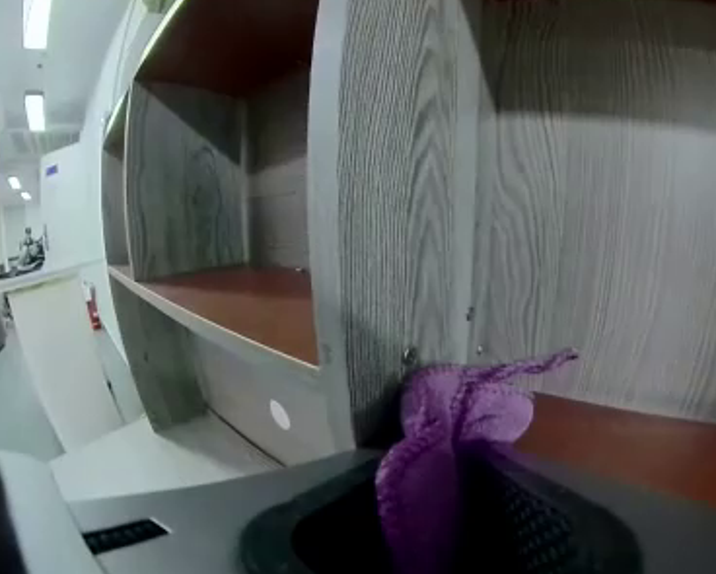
**What's the camera depth reading for the spot at pixel x=567, y=121 (cm)? No need to be exact. Answer in JSON.**
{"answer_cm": 13}

**Would the spot at pixel x=304, y=405 be more than 60 cm from the camera in this shot? Answer in JSON.**
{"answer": false}

**am i right that the spot at pixel x=253, y=430 is further from camera than the spot at pixel x=674, y=479
Answer in JSON.**
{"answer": true}

**How much extra distance from the camera does the spot at pixel x=592, y=394 have compared with the spot at pixel x=469, y=384 (cm)? No need to be exact. Answer in JSON.**
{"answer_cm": 5}

